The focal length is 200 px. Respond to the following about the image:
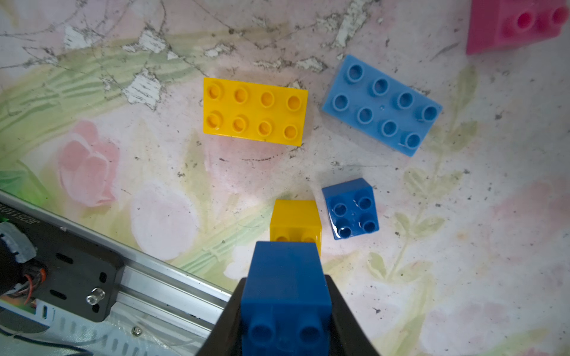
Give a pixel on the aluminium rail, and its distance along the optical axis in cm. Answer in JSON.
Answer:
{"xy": [160, 287], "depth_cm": 18.6}

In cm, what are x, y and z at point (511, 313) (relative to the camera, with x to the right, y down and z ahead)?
(19.8, 11.2, 17.2)

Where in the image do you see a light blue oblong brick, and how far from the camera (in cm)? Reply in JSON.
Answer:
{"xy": [382, 105], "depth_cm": 11.8}

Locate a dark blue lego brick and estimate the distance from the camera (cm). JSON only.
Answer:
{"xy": [285, 271], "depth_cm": 8.5}

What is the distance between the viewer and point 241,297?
0.08m

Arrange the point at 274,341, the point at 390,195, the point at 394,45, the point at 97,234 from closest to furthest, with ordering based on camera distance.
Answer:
the point at 274,341
the point at 394,45
the point at 390,195
the point at 97,234

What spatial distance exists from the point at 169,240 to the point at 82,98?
0.12 metres

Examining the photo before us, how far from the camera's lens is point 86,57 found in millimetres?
139

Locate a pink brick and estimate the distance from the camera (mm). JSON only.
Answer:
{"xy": [518, 25], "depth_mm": 103}

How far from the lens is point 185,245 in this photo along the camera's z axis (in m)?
0.17

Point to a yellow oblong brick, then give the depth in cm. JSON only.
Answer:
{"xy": [256, 110], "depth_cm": 12.3}

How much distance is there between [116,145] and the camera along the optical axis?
154 millimetres

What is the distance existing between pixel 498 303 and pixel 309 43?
25.0cm

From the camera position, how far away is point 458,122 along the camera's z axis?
0.14 metres

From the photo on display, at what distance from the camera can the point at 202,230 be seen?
16.9 centimetres

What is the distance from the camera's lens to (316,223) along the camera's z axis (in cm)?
12.8

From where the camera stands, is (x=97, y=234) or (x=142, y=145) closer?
(x=142, y=145)

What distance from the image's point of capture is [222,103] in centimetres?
12.2

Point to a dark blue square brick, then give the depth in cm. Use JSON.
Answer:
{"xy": [352, 208], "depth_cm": 13.5}

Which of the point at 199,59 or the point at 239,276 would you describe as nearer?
the point at 199,59

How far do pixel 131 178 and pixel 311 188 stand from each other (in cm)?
14.5

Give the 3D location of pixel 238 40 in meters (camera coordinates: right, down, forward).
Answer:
(-0.028, -0.081, 0.130)

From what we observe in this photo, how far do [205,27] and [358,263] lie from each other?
20.0 centimetres
